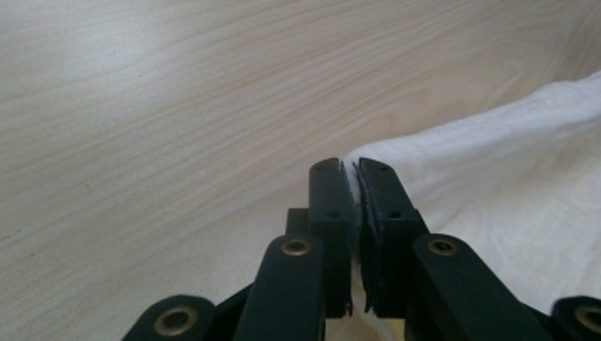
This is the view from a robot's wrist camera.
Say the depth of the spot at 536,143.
Roughly 19 centimetres.
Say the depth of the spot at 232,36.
Roughly 22 centimetres.
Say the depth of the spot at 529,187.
Roughly 19 centimetres.
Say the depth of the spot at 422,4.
Roughly 29 centimetres.
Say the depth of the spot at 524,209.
Roughly 18 centimetres.
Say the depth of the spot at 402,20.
Roughly 27 centimetres.
